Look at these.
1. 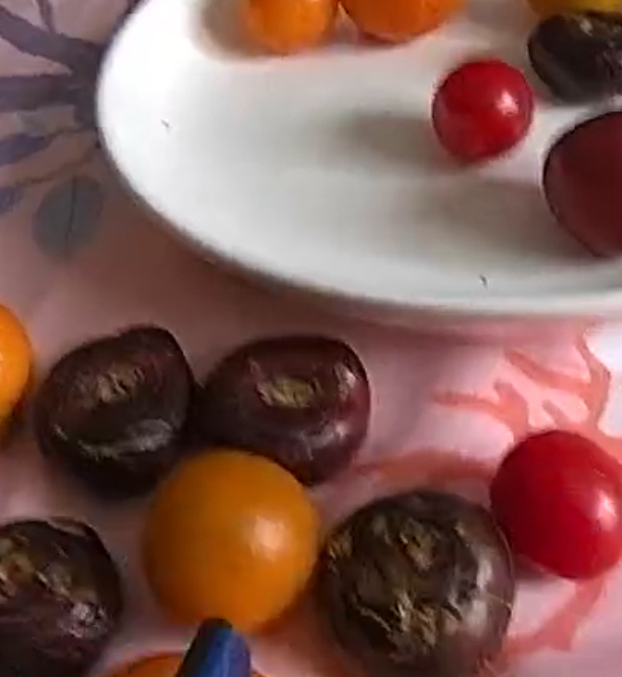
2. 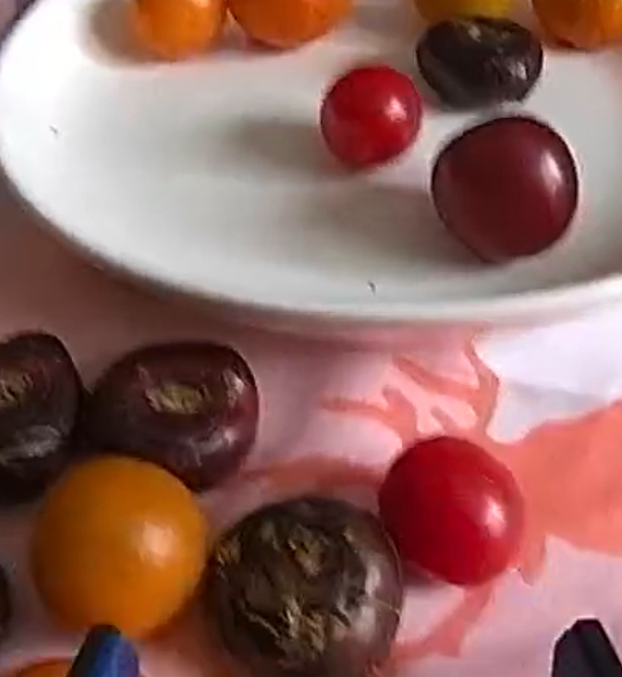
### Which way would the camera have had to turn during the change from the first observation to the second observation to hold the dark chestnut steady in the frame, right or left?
left

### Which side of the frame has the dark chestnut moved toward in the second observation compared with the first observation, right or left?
left

